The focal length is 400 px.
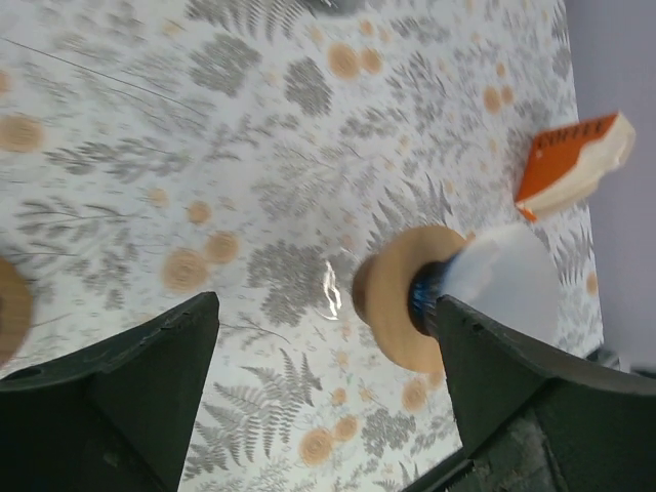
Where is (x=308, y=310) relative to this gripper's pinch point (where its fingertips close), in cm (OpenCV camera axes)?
(-2.1, 4.5, 27.7)

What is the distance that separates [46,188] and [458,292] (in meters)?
0.315

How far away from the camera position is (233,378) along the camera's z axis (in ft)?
1.260

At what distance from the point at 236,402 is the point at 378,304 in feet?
0.621

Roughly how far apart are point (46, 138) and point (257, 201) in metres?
0.178

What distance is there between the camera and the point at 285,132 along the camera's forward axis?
412 millimetres

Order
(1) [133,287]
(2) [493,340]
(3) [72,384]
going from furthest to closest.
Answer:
(1) [133,287] → (2) [493,340] → (3) [72,384]

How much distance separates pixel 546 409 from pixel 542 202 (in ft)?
2.005

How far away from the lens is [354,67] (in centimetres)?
45.7

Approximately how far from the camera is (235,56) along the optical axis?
1.261 feet

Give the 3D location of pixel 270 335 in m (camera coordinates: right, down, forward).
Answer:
(-0.060, 0.087, 0.405)

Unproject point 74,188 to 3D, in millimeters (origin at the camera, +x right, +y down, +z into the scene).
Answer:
(-203, -49, 316)

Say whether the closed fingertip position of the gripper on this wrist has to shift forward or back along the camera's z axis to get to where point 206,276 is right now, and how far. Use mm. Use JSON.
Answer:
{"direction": "forward", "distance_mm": 222}

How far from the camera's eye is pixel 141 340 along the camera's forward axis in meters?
0.094

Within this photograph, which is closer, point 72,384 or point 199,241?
point 72,384

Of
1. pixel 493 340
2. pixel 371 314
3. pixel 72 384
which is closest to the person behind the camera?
pixel 72 384

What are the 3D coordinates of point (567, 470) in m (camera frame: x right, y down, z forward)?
(0.041, 0.038, 0.068)

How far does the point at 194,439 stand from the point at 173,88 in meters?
0.319

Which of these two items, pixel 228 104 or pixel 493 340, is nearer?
pixel 493 340

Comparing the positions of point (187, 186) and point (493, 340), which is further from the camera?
point (187, 186)

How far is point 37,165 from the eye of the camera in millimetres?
303

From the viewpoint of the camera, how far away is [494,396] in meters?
0.095

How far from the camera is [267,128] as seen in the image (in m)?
0.402

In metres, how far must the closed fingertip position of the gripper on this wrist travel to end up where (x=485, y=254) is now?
0.145

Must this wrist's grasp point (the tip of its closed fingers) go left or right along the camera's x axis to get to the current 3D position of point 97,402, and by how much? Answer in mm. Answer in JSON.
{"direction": "left", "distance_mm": 40}

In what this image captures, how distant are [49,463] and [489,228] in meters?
0.595

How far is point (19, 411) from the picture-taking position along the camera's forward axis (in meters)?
0.054
